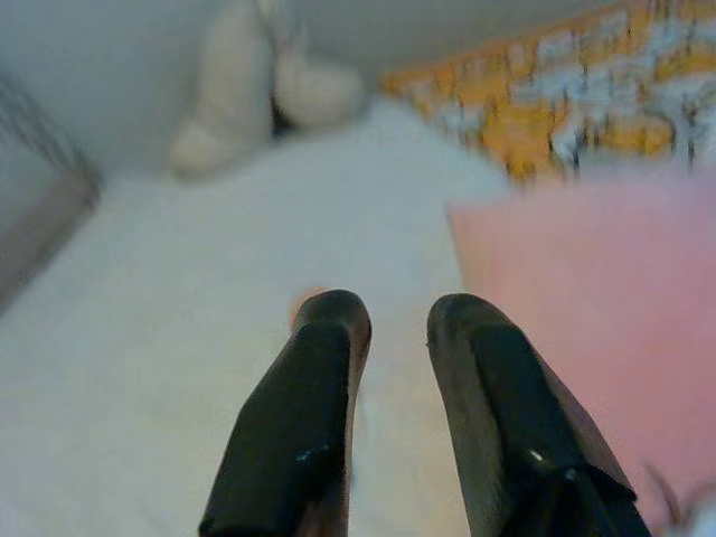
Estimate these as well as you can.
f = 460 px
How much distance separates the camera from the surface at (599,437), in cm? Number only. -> 6.5
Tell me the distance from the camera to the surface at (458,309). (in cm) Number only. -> 8.6
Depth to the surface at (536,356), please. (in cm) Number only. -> 7.4
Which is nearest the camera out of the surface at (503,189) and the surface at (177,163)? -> surface at (503,189)
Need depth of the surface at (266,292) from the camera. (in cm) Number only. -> 53.1
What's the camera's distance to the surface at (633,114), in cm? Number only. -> 62.1
